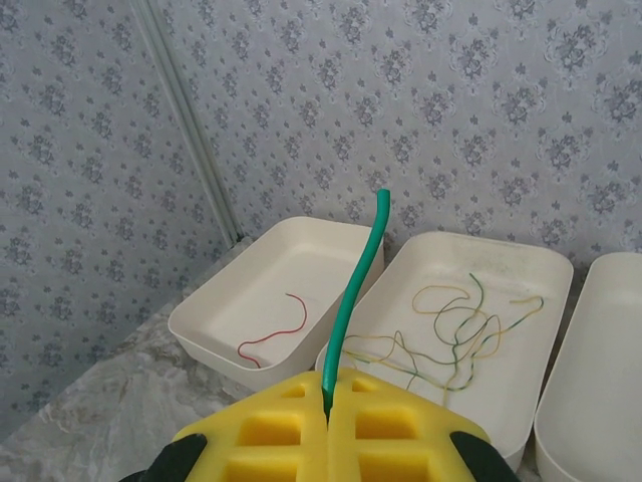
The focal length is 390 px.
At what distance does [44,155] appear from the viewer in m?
0.657

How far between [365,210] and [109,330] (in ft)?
1.885

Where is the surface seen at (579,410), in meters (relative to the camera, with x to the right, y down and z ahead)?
(0.304, 0.199, 0.458)

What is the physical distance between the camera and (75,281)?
727 mm

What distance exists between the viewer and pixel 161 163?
0.840 meters

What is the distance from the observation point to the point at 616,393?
1.528ft

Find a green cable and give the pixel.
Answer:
[353,291]

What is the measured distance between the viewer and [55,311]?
70.6 cm

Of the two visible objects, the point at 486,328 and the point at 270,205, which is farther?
the point at 270,205

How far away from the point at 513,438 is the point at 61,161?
0.803m

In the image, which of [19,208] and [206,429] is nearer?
[206,429]

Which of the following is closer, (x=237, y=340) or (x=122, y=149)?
(x=237, y=340)

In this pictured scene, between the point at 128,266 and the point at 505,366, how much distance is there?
2.360ft

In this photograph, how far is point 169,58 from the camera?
2.627ft

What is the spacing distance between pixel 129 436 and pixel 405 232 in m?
0.562

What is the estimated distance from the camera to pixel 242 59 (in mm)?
721

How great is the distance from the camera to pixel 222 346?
0.675 metres

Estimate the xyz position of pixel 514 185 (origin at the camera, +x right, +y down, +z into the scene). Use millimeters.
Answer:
(289, -85, 587)
